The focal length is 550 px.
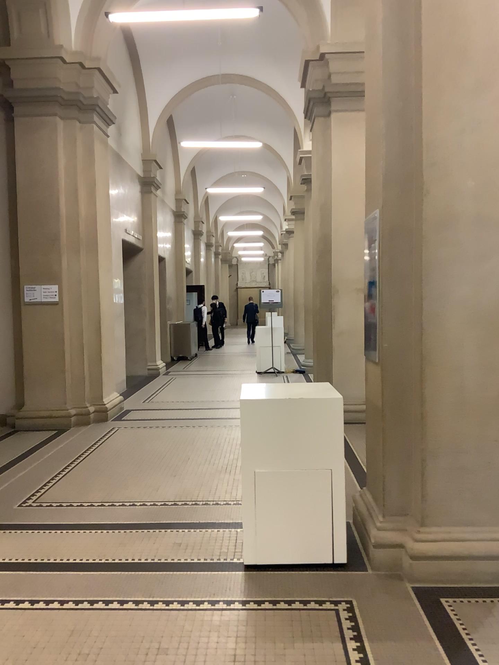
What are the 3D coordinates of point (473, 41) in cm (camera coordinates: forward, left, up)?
(296, -120, 152)

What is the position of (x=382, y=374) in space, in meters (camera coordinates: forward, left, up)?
(3.33, -0.81, -0.29)

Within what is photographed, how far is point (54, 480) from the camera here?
475cm

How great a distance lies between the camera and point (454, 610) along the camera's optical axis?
2.75 metres

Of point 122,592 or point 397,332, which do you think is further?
point 397,332

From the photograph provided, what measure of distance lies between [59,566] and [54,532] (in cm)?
53

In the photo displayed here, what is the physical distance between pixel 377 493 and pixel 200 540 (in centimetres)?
116

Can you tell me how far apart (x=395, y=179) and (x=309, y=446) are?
161 centimetres

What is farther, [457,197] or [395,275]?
[395,275]

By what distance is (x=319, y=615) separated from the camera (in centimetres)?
270

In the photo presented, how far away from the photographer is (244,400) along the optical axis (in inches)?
129

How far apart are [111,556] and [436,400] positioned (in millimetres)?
2148

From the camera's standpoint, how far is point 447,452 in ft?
10.1

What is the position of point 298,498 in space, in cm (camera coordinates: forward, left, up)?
(319, -29, -100)

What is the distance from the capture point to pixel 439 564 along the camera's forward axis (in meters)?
3.01

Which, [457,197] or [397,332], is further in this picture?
[397,332]

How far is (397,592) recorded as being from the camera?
2.90 metres

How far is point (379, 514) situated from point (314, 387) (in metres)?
0.84

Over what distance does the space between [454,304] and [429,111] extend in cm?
105

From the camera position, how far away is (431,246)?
3.08m

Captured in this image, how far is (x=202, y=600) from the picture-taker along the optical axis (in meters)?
2.85
